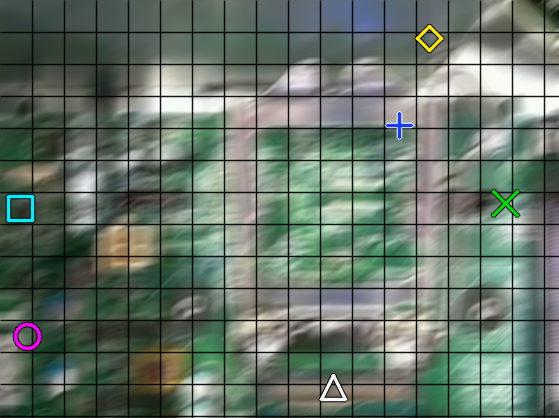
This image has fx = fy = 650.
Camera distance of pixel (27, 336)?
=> Close to 17.1 cm.
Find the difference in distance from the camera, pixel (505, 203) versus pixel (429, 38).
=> Around 3.8 cm deeper.
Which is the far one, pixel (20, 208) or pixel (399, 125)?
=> Pixel (20, 208) is deeper.
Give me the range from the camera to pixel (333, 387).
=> It's roughly 15.9 cm from the lens.
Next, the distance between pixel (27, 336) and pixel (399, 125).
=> 10.9 cm
